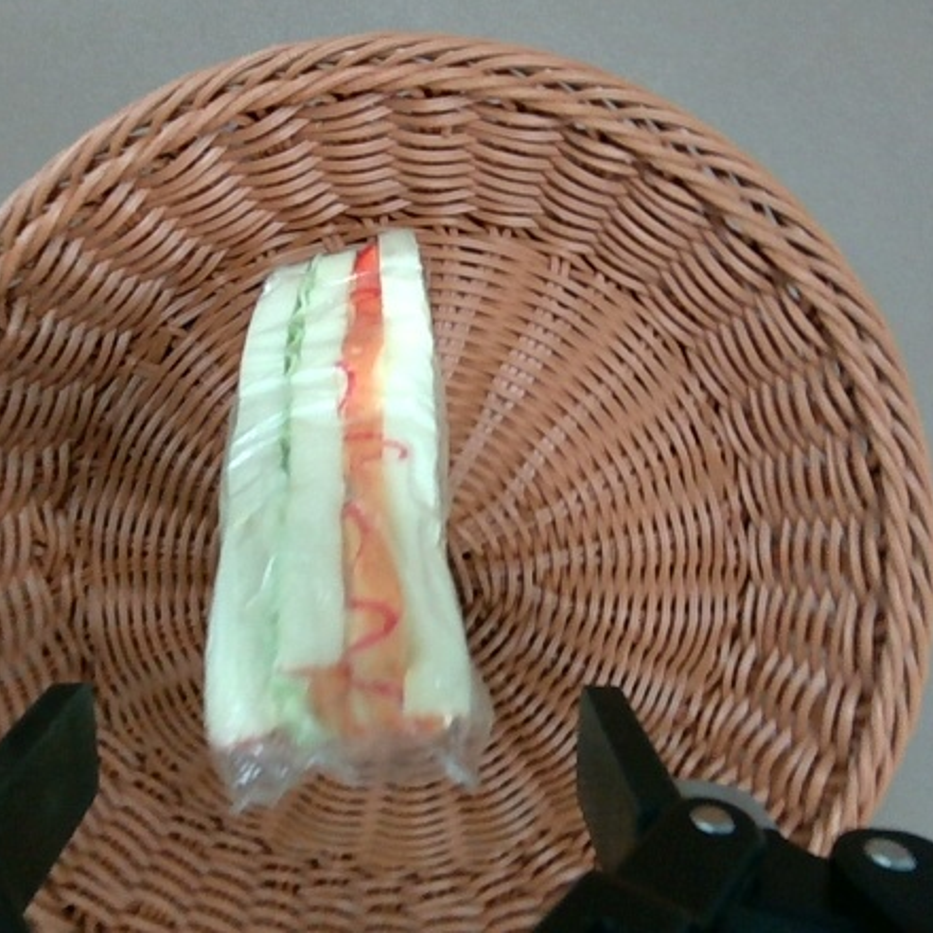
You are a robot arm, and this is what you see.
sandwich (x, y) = x=340, y=531
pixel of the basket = x=717, y=446
